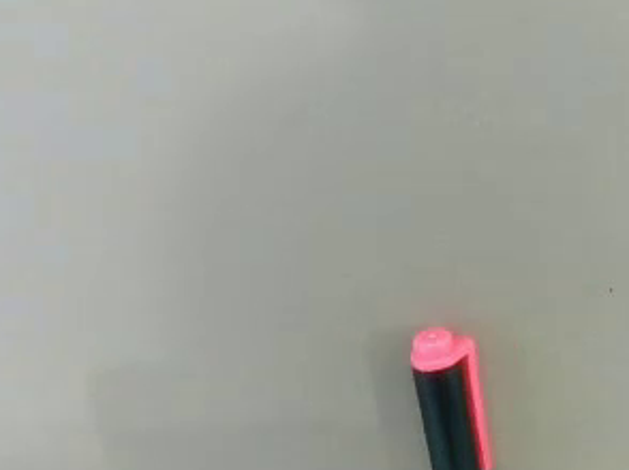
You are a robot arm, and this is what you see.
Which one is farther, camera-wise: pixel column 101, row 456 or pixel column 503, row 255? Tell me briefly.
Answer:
Pixel column 101, row 456 is more distant.
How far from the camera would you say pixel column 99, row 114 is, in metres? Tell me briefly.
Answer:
Approximately 0.162 meters.
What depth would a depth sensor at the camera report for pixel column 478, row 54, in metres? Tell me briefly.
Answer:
Depth: 0.144 meters.
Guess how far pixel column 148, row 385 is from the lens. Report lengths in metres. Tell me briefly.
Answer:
0.180 meters or so.
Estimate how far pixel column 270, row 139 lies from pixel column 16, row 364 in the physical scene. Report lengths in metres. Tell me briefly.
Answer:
The distance is about 0.088 meters.
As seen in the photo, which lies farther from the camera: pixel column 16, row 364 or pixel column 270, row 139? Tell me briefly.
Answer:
Pixel column 16, row 364 is the farther one.
